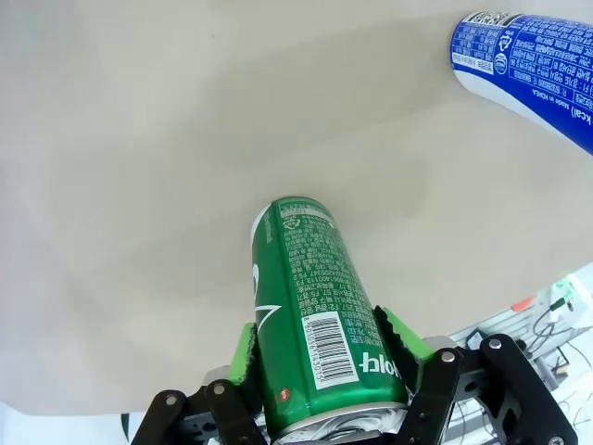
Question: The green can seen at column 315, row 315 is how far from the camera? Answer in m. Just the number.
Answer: 0.112

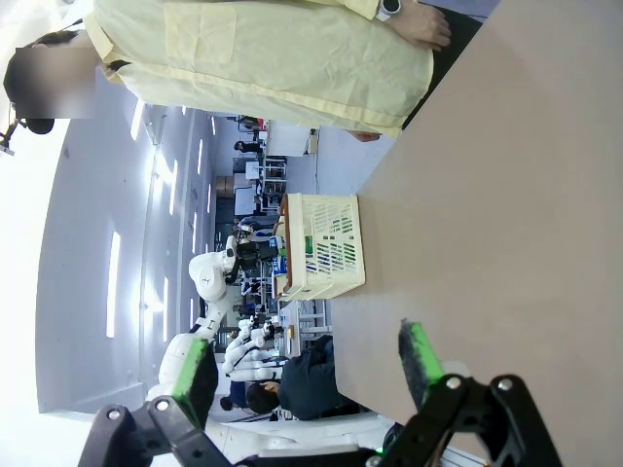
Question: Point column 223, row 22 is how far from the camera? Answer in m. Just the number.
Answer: 0.479

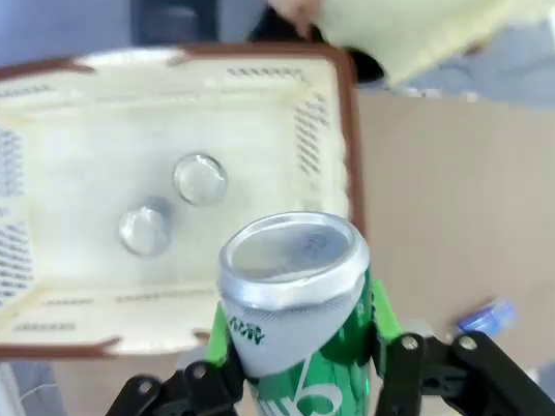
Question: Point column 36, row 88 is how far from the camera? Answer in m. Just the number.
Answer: 0.289

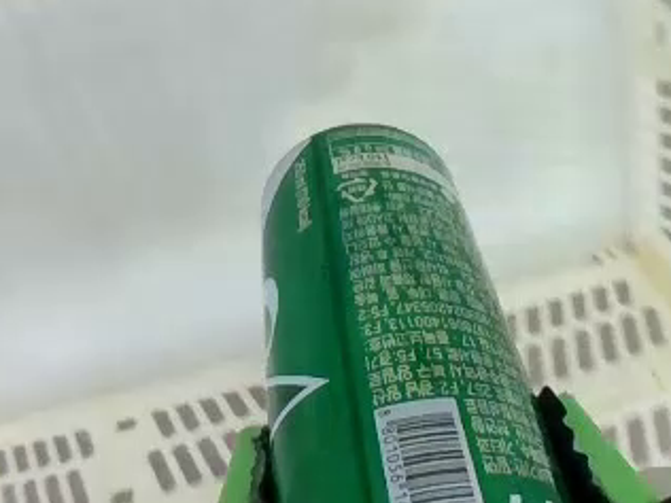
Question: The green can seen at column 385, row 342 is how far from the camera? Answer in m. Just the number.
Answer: 0.127

